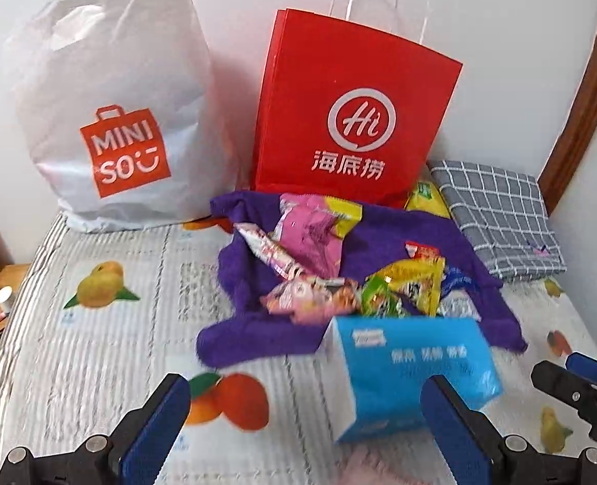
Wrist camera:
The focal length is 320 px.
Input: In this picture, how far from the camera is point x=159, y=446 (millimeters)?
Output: About 74 mm from the camera.
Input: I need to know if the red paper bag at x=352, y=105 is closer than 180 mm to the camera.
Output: no
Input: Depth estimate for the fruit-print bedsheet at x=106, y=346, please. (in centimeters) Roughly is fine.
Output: About 24 cm from the camera.
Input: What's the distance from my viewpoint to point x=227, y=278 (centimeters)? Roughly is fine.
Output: The depth is 28 cm.
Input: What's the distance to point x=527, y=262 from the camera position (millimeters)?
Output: About 445 mm from the camera.
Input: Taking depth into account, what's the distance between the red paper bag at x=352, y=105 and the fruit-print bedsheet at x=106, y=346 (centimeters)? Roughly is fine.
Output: Looks like 36 cm.
